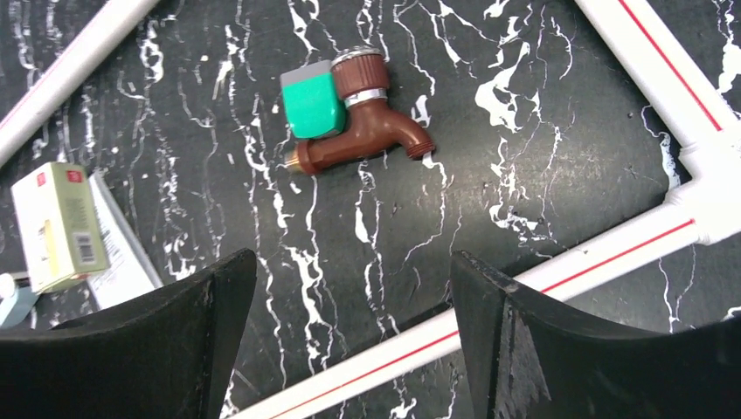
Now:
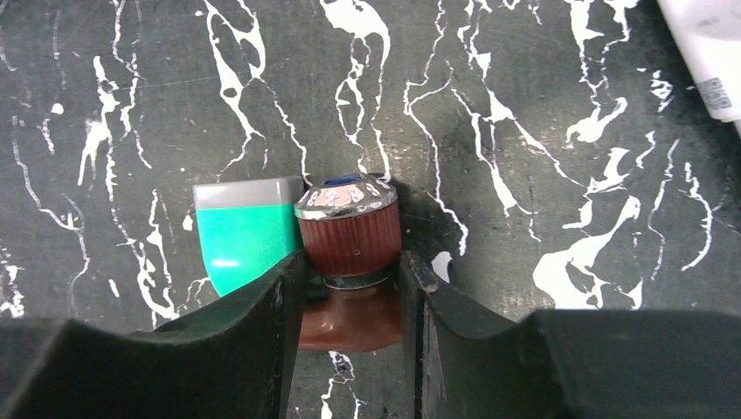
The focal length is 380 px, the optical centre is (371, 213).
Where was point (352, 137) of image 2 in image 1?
[367, 40]
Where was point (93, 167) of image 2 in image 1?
[222, 87]
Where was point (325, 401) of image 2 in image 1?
[358, 206]
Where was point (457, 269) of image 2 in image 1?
[430, 104]
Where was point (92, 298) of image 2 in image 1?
[217, 168]
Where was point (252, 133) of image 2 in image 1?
[312, 49]
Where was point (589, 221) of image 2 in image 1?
[502, 61]
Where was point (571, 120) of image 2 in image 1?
[485, 7]
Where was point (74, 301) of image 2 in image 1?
[207, 172]
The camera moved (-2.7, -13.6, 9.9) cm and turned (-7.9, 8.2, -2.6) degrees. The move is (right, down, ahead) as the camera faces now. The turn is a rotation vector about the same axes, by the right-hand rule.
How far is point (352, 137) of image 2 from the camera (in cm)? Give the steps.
Match in image 1: (367, 40)
Lens distortion: small
Corrected for the turn = (367, 40) rotated by (7.9, -8.2, 2.6) degrees = (319, -32)
Shift in y = -32 − 137 = -169 px
Pixels from centre = -32 − 213 = -245 px
Depth = (focal length × move down − pixels from centre × move ahead) / shift = (380 × (-13.6) − (-245) × 9.9) / (-169) = (-5168 − (-2425.5)) / (-169) = -2742.5 / (-169) = 16.2 cm
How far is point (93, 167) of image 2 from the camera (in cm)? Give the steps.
Match in image 1: (222, 87)
Lens distortion: small
Corrected for the turn = (222, 87) rotated by (7.9, -8.2, 2.6) degrees = (151, 5)
Shift in y = 5 − 167 = -162 px
Pixels from centre = 5 − 213 = -208 px
Depth = (focal length × move down − pixels from centre × move ahead) / shift = (380 × (-13.6) − (-208) × 9.9) / (-162) = (-5168 − (-2059.2)) / (-162) = -3108.8 / (-162) = 19.2 cm
